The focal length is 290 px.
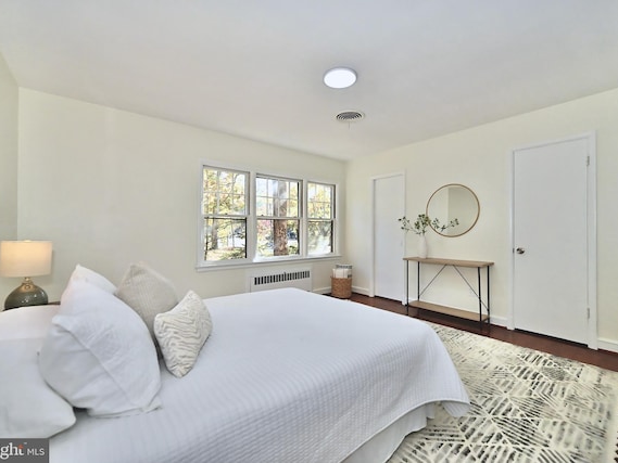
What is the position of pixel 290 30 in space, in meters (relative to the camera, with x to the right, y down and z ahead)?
(-0.12, -1.34, 1.92)

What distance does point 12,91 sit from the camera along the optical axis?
2622mm

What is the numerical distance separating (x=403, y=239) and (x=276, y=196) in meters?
2.12

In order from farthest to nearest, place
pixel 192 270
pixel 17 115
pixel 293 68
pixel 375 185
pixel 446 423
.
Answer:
1. pixel 375 185
2. pixel 192 270
3. pixel 17 115
4. pixel 293 68
5. pixel 446 423

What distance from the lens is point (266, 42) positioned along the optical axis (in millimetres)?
2041

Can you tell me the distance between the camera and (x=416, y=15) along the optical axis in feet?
5.75

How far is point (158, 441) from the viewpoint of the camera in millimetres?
858

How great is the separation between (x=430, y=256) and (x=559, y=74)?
245 centimetres

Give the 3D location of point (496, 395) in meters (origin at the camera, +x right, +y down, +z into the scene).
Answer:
(1.31, 1.14, 1.93)

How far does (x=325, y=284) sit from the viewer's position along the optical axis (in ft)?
16.7

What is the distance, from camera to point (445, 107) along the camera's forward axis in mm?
3007

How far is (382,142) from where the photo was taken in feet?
13.8

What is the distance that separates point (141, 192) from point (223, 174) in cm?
104

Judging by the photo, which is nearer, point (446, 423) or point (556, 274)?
point (446, 423)

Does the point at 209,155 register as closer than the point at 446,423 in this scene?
No

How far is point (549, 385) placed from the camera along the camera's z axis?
2.03 meters

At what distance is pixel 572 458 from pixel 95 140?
4.52 m

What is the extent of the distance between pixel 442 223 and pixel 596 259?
5.30ft

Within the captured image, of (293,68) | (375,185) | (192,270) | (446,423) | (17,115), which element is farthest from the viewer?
(375,185)

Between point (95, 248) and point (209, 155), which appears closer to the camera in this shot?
point (95, 248)

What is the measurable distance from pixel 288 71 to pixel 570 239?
3.24m

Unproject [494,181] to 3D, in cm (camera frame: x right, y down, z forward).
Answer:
(229, -62, 341)

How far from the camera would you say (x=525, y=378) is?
2.12 m
